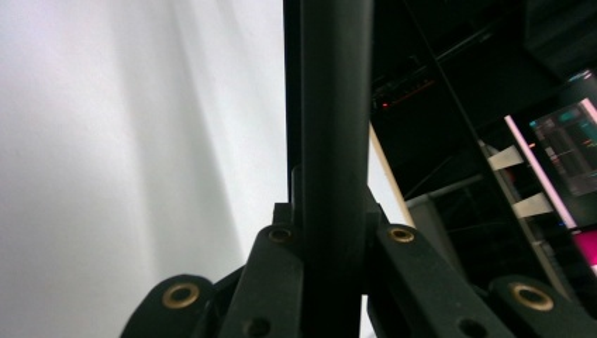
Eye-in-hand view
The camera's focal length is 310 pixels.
**What depth does the camera see pixel (x=469, y=223) at? [inches] Answer in a sentence.**
The estimated depth of pixel (x=469, y=223) from the camera is 66.9 inches.

**Okay, the case @ (x=331, y=106) versus pixel (x=445, y=97): which one's closer to the camera? Answer in a sentence.**
In this photo, of the case @ (x=331, y=106) and pixel (x=445, y=97), the one closer to the camera is the case @ (x=331, y=106).

**How much distance separates the camera from pixel (x=516, y=48)? [inches] Answer in a sentence.**
The camera sees pixel (x=516, y=48) at a depth of 61.4 inches.

**What distance separates pixel (x=202, y=48) from the camera? [inches] Answer in a sentence.**
Pixel (x=202, y=48) sits 9.6 inches from the camera.

**Give me the depth of pixel (x=38, y=195). [inches] Answer in a sentence.**
Measured from the camera, pixel (x=38, y=195) is 4.8 inches away.

